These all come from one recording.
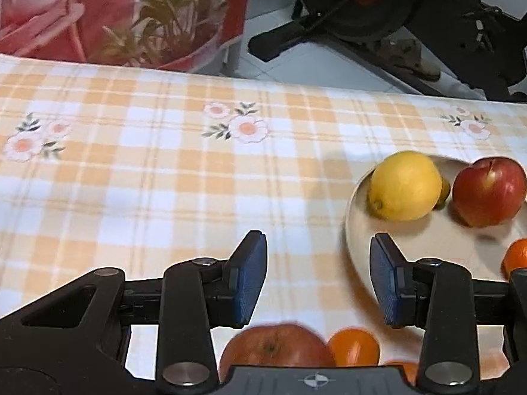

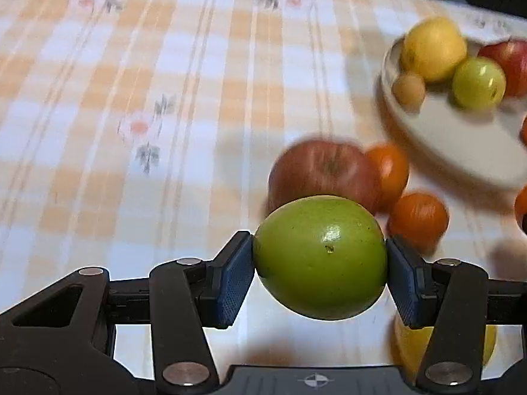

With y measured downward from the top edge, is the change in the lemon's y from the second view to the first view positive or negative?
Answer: Positive.
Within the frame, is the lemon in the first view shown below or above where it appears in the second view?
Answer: Below.
